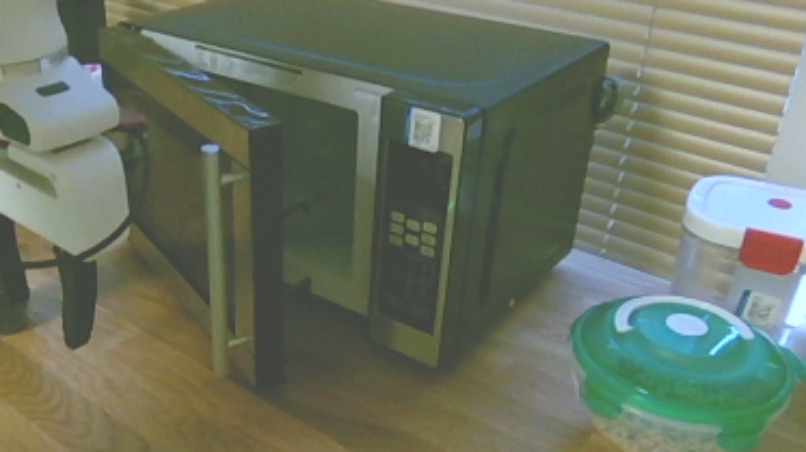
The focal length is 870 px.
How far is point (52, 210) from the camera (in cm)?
57.5
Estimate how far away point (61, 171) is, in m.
0.538
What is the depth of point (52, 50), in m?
0.568
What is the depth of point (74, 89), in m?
0.558
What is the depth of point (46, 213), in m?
0.583
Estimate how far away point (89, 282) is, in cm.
62.9
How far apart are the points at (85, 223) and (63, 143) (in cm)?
5.2
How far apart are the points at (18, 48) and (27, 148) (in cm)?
6.2
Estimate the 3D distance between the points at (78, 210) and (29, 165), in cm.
6.1
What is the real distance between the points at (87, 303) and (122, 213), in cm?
9.8
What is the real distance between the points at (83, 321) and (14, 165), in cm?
12.6
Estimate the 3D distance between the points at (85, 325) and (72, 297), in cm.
3.4
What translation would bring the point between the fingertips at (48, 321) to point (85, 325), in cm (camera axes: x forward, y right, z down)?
-3.8, 3.8, 0.1
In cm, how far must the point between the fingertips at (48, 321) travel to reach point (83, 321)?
5.6
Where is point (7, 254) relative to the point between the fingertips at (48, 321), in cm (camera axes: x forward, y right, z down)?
-0.2, -3.2, -5.3
